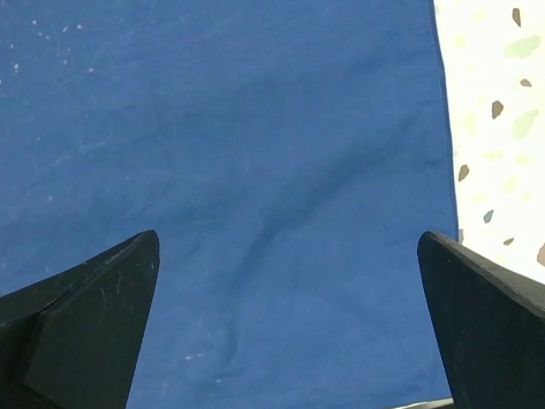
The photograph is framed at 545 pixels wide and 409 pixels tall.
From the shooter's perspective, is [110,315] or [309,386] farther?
[309,386]

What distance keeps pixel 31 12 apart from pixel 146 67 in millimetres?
72

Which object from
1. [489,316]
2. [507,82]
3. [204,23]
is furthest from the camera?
[507,82]

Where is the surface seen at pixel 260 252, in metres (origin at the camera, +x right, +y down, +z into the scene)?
(-0.008, 0.034, 0.322)

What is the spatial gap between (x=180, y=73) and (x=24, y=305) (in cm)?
21.8

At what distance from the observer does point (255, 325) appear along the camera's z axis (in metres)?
0.341

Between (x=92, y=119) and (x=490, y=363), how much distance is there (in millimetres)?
263

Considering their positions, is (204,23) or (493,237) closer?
(204,23)

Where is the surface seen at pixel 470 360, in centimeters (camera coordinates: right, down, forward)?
(4.7, 3.7, 10.7)

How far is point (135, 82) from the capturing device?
0.923 ft

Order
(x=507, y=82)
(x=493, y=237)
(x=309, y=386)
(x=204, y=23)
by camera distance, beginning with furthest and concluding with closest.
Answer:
1. (x=309, y=386)
2. (x=493, y=237)
3. (x=507, y=82)
4. (x=204, y=23)

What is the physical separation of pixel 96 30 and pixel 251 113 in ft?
0.345

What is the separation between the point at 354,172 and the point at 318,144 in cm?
3.2

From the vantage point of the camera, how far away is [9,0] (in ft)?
0.870

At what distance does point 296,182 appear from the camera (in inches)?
12.00

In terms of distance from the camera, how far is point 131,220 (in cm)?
30.7

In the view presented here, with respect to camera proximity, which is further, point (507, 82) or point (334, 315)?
point (334, 315)

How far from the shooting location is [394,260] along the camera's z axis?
0.331 meters

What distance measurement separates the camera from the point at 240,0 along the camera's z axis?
27.0cm

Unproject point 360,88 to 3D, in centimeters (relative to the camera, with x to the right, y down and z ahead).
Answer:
(5.6, -7.5, 28.8)

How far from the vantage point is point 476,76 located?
0.972 feet

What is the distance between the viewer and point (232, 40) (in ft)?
0.909

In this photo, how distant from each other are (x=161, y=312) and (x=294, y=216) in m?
0.120
